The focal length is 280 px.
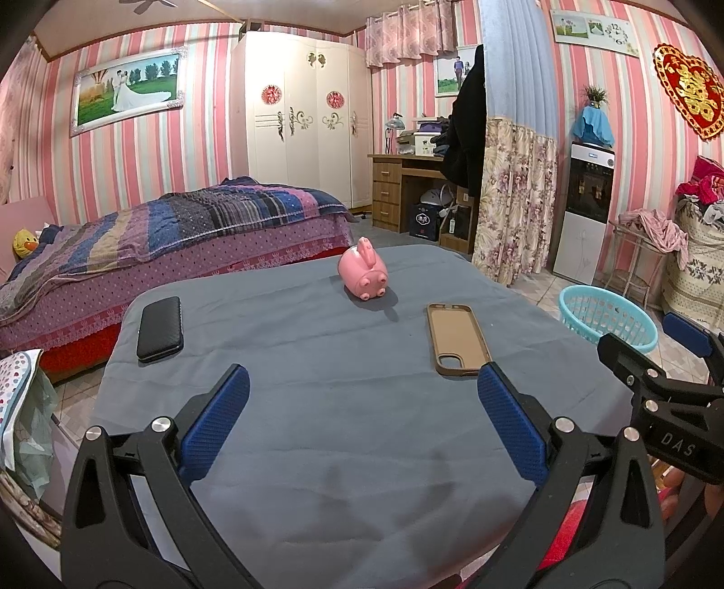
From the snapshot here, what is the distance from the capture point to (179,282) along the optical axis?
49.7cm

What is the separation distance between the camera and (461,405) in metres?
0.268

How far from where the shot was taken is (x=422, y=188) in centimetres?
249.3

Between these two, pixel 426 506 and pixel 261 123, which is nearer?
pixel 426 506

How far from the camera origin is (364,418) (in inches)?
10.24

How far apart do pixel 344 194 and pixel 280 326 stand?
2921 millimetres

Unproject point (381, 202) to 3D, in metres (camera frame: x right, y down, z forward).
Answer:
(0.189, -0.846, 2.659)

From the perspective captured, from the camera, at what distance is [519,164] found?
45.01 inches

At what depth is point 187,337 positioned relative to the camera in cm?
36.1

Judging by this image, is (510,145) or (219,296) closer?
(219,296)

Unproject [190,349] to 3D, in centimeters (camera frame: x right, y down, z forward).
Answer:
(-24.4, 8.7, 33.8)

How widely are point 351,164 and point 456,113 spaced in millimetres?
1645

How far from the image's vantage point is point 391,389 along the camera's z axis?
0.295 metres

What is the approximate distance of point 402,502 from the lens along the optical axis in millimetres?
177

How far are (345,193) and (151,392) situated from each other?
3.087 m

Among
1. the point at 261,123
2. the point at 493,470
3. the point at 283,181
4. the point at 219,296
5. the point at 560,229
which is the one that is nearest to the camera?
the point at 493,470

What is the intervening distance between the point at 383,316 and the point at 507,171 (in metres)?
1.106

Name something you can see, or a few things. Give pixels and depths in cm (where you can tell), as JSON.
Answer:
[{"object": "black phone", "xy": [159, 322], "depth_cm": 36.6}, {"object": "table", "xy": [317, 408], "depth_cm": 27.0}, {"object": "pink pig toy", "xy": [364, 277], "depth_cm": 44.4}, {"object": "brown phone case", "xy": [458, 339], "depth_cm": 36.8}, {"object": "turquoise basket", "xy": [607, 317]}]
